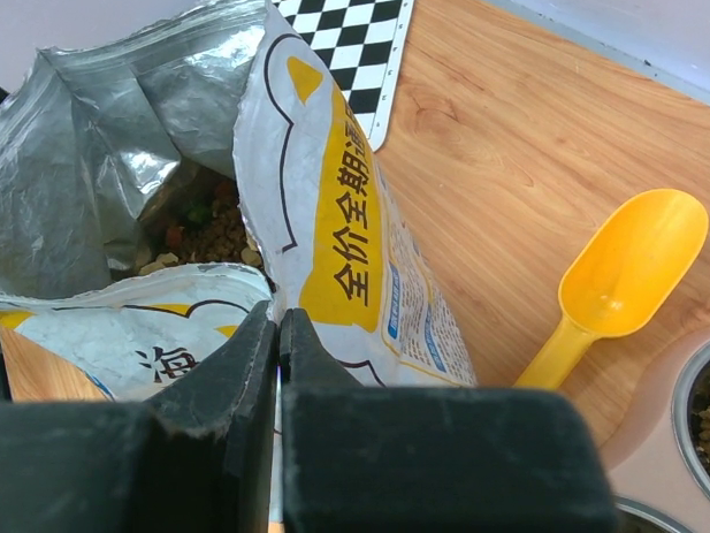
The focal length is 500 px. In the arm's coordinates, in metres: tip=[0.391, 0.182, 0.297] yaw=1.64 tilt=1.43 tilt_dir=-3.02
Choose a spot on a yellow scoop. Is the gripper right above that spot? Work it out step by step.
Yellow scoop: at (633, 263)
Where the gripper would land: (413, 456)
Offset right in the picture ≈ 0.173 m
Offset up in the picture ≈ 0.111 m
Picture right, in the arm's axes = (cos(yaw), sin(yaw)) = (cos(1.64), sin(1.64)) = (-0.069, 0.998)
Picture up, in the arm's axes = (-sin(yaw), cos(yaw)) = (-0.998, -0.069)
Move = offset right · picture right + offset up · picture up = 0.173 · (-0.069, 0.998) + 0.111 · (-0.998, -0.069) = (-0.123, 0.165) m
Goal = tip + move = (0.391, 0.182) + (-0.123, 0.165) = (0.268, 0.347) m
Length of the move = √((-0.123)² + 0.165²) = 0.206 m
Lined up (within 0.02 m)? 0.206 ≥ 0.02, so no
